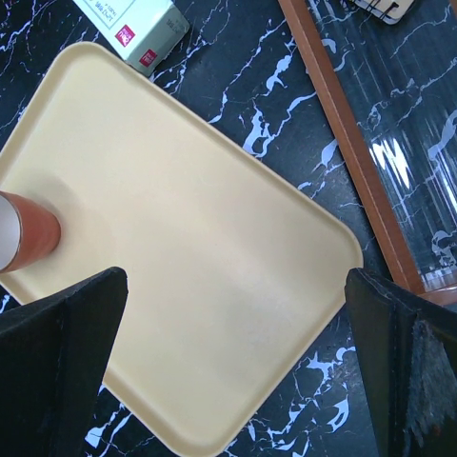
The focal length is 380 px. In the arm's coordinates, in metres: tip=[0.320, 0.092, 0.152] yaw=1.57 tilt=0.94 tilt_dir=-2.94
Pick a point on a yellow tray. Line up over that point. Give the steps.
Yellow tray: pixel (237, 266)
Spot straight below the gripper: (287, 261)
Offset right in the image: about -0.039 m
Offset up in the image: about -0.005 m
Image right, in the arm's axes = (cos(yaw), sin(yaw)) = (cos(1.57), sin(1.57)) = (0.001, 1.000)
Image up, in the arm's axes = (-sin(yaw), cos(yaw)) = (-1.000, 0.001)
Move = offset right * image right + offset up * image up = -0.039 * (0.001, 1.000) + (-0.005) * (-1.000, 0.001) = (0.005, -0.039) m
Target = tip + move = (0.320, 0.092) + (0.005, -0.039) = (0.325, 0.053) m
Length of the move = sqrt(0.005^2 + (-0.039)^2) = 0.039 m
Lined up to begin with (within 0.02 m)? 0.039 >= 0.02, so no
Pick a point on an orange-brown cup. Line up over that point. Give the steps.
Orange-brown cup: pixel (4, 232)
Spot straight below the gripper: (287, 261)
Offset right in the image: about -0.202 m
Offset up in the image: about 0.020 m
Image right, in the arm's axes = (cos(yaw), sin(yaw)) = (cos(1.57), sin(1.57)) = (0.001, 1.000)
Image up, in the arm's axes = (-sin(yaw), cos(yaw)) = (-1.000, 0.001)
Move = offset right * image right + offset up * image up = -0.202 * (0.001, 1.000) + 0.020 * (-1.000, 0.001) = (-0.020, -0.202) m
Target = tip + move = (0.320, 0.092) + (-0.020, -0.202) = (0.300, -0.110) m
Length of the move = sqrt((-0.020)^2 + (-0.202)^2) = 0.203 m
Lined up to begin with (within 0.02 m)? 0.203 >= 0.02, so no
